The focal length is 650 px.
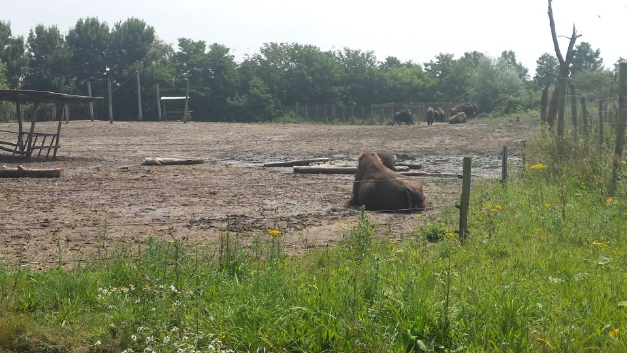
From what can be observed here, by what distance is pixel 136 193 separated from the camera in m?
12.1

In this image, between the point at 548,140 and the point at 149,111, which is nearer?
the point at 548,140

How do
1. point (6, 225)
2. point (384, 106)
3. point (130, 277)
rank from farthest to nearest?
point (384, 106) > point (6, 225) > point (130, 277)

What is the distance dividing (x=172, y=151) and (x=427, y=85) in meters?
44.8

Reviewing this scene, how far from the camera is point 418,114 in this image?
52719mm

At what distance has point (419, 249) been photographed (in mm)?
6730

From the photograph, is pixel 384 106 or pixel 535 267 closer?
pixel 535 267

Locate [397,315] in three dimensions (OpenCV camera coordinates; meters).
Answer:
(0.57, 0.95, 4.45)

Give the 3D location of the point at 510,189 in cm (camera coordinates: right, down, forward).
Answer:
(312, 21, 1034)

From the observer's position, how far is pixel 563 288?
17.1 ft

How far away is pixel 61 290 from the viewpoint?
16.9 feet

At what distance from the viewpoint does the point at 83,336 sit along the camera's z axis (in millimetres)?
4625

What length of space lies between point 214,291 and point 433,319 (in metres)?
1.74

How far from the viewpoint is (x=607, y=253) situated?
6297mm

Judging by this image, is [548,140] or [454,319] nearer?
[454,319]

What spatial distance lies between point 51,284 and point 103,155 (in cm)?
1659

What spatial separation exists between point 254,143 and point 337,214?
54.6 ft

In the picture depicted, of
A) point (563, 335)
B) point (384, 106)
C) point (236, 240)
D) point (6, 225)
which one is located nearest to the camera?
point (563, 335)

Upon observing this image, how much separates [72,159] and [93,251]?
1330 centimetres

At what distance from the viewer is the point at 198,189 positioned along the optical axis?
12.8 metres

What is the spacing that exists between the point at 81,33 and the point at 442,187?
193 feet

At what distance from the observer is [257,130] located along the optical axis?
1358 inches

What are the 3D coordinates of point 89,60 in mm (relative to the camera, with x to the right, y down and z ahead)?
(-21570, -11146, 62750)
